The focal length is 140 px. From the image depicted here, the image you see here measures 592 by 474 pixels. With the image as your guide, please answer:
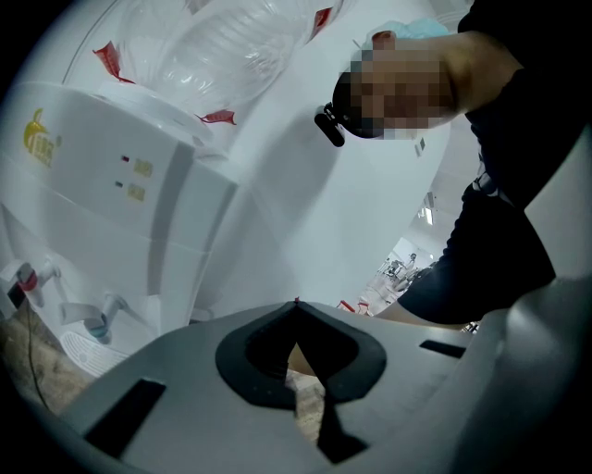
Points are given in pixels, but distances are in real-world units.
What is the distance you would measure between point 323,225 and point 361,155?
280 mm

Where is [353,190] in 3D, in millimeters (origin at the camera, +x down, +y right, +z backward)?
(-166, 212, -474)

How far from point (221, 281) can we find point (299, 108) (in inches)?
22.75

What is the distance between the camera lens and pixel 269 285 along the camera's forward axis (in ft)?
1.76

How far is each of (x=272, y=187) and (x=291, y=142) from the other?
131mm

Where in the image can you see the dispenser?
[140,205]

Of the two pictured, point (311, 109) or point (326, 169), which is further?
point (326, 169)

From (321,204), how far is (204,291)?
513 mm

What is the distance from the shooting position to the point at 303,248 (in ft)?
1.68

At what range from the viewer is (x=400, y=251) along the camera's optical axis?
204.48 inches

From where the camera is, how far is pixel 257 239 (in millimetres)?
423

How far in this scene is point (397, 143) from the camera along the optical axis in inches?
17.55

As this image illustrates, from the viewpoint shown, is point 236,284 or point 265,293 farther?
point 265,293

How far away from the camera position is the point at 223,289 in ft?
1.51

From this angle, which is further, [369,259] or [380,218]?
[369,259]

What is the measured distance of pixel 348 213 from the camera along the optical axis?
51.6cm

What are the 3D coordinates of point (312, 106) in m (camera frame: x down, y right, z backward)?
(-0.340, 0.044, -0.290)

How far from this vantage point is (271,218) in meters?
0.41
